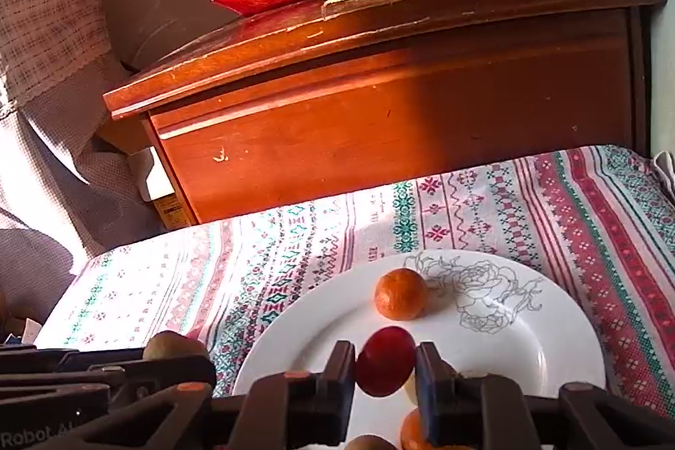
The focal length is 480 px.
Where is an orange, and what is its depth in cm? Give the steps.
Pixel: (401, 294)
Endpoints: (374, 294), (427, 294)
Size in pixels = 427 − 374 = 53 px
Physical size ≈ 3.2 cm
Distance from the camera = focal length × physical size ÷ size in pixels = 480 × 3.2 ÷ 53 = 29.0 cm
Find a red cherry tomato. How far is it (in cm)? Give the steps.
Pixel: (387, 355)
Endpoints: (369, 394), (403, 328)
Size in pixels = √((403 − 369)² + (394 − 328)²) = 74 px
Physical size ≈ 2.2 cm
Distance from the camera = focal length × physical size ÷ size in pixels = 480 × 2.2 ÷ 74 = 14.3 cm
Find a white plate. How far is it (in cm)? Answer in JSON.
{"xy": [495, 314], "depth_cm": 28.2}
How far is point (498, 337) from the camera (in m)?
0.268
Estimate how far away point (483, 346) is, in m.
0.267
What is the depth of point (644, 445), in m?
0.068
